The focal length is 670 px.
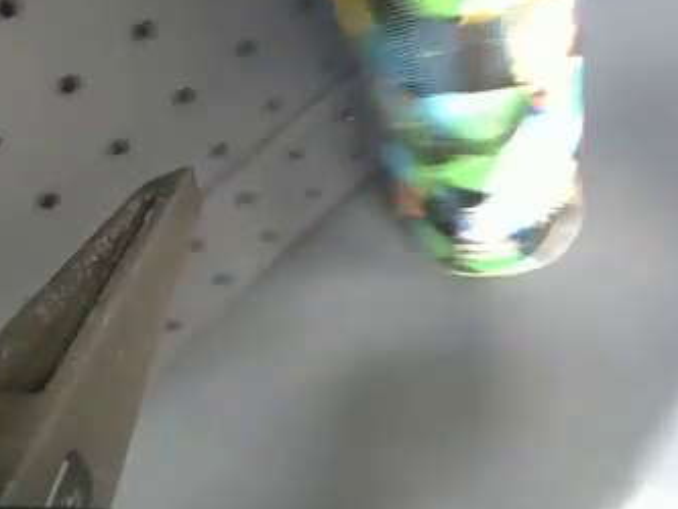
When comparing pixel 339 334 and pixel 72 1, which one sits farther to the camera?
pixel 339 334

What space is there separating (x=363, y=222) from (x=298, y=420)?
86 mm

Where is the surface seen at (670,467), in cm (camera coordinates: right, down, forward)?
(10.3, 6.6, 19.9)

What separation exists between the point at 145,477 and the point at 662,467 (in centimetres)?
17.1

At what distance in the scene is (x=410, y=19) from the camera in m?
0.16

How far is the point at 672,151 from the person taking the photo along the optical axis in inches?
10.49

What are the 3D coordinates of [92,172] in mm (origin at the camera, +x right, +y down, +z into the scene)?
(-71, -24, 200)

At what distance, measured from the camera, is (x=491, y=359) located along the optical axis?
0.23 meters

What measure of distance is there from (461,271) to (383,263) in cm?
3.1

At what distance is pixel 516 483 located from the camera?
207 mm

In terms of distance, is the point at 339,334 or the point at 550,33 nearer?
the point at 550,33

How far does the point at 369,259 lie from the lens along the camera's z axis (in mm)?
266

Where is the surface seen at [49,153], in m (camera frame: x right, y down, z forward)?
(-0.078, -0.028, 0.188)

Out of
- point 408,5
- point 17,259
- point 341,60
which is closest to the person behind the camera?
point 408,5

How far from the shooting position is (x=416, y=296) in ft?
0.83

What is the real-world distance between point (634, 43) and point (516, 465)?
211 millimetres

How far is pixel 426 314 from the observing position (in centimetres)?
24.7

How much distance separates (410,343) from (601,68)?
0.536ft

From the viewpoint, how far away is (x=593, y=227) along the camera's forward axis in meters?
0.25

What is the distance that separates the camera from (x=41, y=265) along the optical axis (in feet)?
0.67

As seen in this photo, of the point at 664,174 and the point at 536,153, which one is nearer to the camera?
the point at 536,153

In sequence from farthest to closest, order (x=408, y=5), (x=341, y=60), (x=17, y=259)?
(x=341, y=60)
(x=17, y=259)
(x=408, y=5)

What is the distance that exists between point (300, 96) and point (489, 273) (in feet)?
0.31
